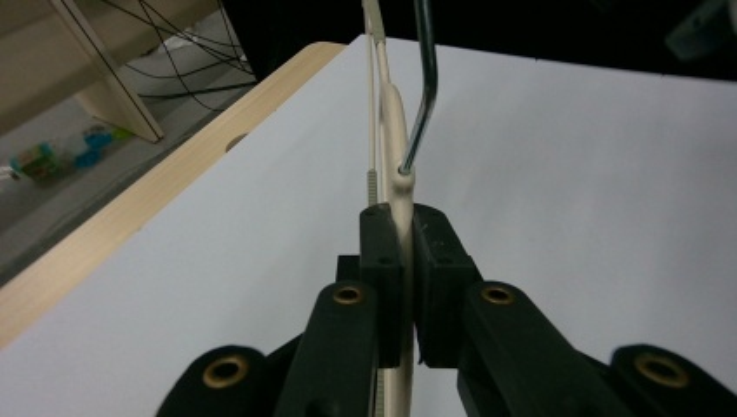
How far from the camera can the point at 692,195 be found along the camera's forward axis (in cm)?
29.0

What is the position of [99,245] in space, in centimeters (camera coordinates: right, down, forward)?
(-27.4, 3.8, 38.2)

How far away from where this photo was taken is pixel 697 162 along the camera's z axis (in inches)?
12.16

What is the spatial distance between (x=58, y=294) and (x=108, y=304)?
88 mm

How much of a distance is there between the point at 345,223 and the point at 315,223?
1.04 inches

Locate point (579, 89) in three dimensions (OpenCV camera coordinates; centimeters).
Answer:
(22.0, -12.5, 39.1)

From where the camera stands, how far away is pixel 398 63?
1.559 feet

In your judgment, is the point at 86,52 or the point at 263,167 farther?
the point at 86,52

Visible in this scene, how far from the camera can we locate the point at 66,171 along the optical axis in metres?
1.578

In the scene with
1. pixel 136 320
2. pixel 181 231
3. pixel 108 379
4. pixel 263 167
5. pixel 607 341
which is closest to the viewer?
pixel 607 341

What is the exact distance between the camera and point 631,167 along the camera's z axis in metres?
0.316

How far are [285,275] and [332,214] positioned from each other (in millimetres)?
68

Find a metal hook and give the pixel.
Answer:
(426, 86)

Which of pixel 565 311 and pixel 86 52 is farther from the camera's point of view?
pixel 86 52

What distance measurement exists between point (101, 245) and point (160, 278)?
11.9cm

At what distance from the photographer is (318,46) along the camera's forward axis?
588mm

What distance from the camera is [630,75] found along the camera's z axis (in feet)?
1.282

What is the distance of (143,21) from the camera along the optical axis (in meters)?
1.427
